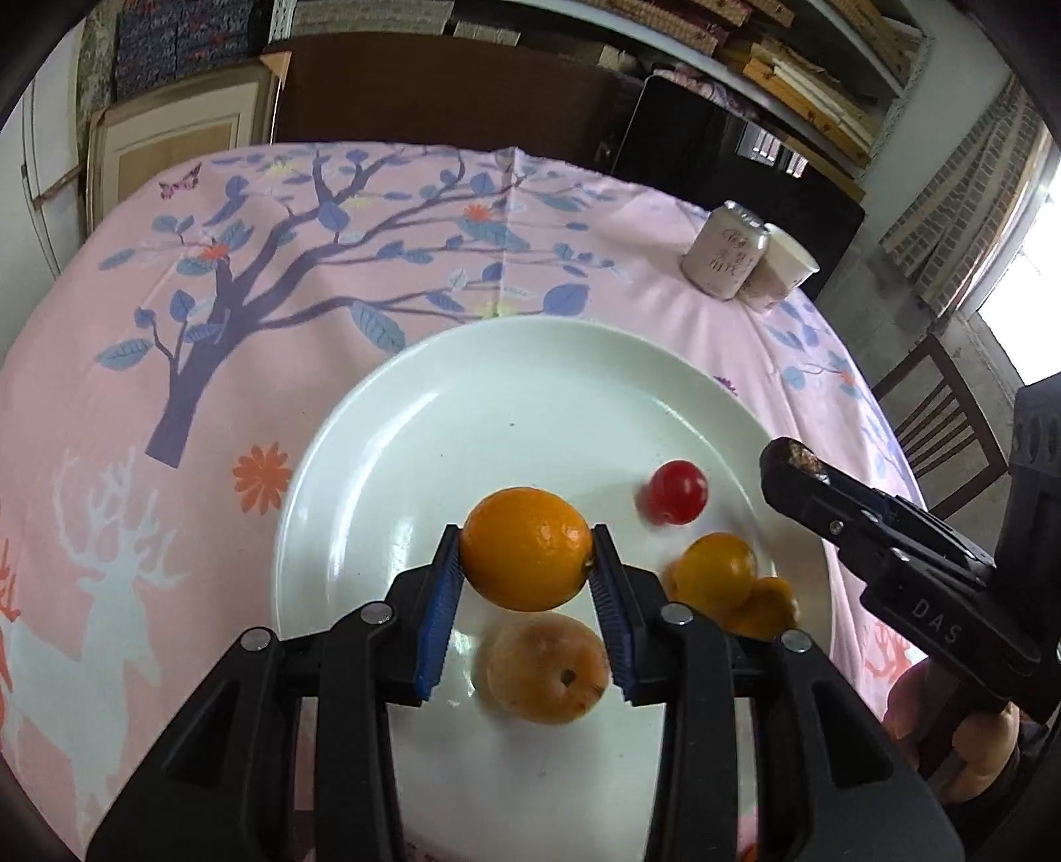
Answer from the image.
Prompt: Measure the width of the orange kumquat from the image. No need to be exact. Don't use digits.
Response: four centimetres

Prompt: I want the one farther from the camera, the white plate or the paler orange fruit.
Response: the white plate

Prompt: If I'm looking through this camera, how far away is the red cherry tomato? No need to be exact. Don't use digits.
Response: eighteen centimetres

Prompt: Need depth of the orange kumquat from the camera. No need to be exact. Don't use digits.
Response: ten centimetres

